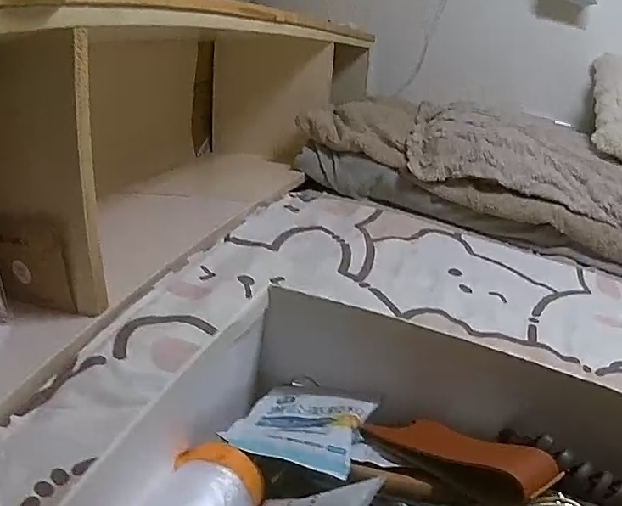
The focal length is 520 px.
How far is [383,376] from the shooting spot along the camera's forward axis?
30.7 cm

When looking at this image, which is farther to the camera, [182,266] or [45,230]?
[182,266]

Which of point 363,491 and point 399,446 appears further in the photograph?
point 399,446

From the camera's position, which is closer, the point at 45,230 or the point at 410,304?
the point at 45,230

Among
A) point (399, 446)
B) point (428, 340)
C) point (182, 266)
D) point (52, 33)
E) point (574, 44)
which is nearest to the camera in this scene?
point (399, 446)

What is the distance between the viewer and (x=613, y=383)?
0.50 meters

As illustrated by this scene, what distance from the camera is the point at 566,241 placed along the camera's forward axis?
840 mm

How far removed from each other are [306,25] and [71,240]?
55.2 centimetres

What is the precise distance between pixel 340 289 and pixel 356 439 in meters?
0.32

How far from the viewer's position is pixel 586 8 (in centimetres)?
106.7

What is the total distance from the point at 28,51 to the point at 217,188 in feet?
1.60

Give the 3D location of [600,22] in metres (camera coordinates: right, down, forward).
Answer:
(0.685, -0.623, 1.068)

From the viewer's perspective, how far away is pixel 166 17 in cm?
44.8

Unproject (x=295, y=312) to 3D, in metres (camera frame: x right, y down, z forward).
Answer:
(-0.009, 0.036, 0.313)

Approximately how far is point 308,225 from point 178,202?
0.631ft

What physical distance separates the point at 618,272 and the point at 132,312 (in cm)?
76.7

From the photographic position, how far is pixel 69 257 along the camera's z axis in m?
0.41

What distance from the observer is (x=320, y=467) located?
22.3cm

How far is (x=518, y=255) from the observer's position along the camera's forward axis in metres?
0.78

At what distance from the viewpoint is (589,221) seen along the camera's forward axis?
0.82 metres

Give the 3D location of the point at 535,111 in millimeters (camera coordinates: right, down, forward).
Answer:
(550, -385, 1206)

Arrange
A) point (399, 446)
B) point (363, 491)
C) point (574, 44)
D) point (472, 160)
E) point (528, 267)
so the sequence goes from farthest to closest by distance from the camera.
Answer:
point (574, 44)
point (472, 160)
point (528, 267)
point (399, 446)
point (363, 491)

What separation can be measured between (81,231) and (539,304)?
0.55 m
